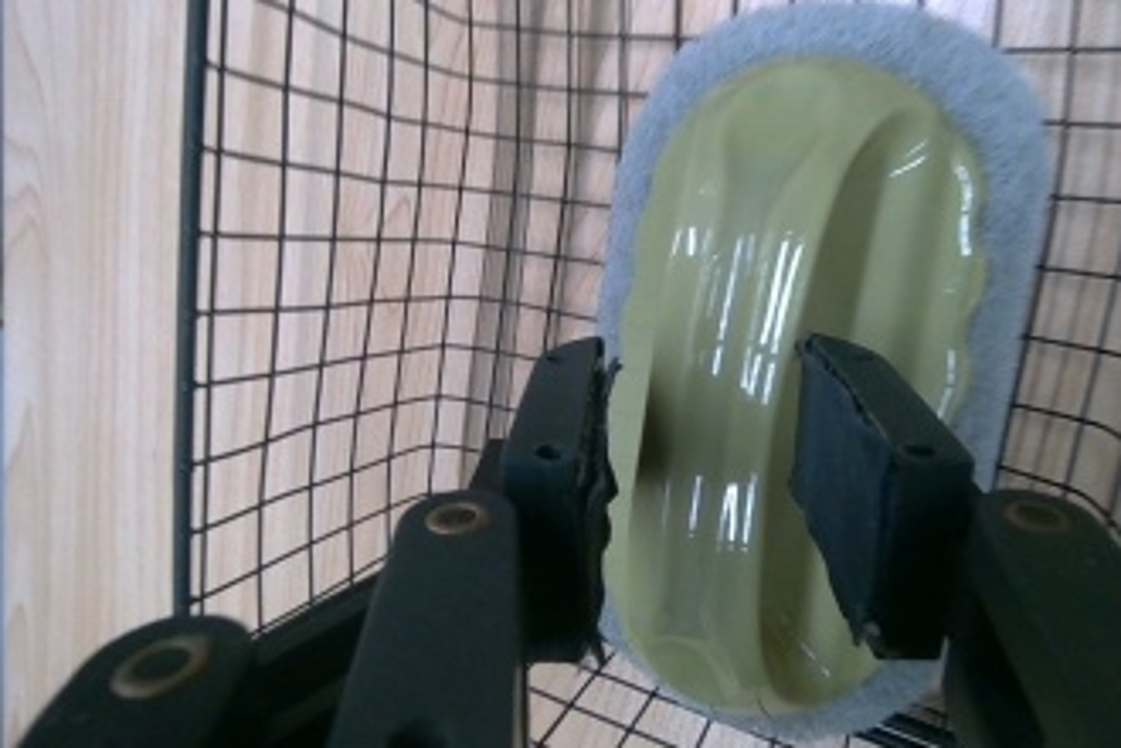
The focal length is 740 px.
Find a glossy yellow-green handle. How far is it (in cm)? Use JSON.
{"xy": [810, 215], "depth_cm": 9.1}
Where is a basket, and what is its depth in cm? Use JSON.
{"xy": [439, 290], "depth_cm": 19.5}
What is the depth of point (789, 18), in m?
0.13
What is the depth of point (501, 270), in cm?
18.7
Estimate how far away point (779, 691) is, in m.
0.11
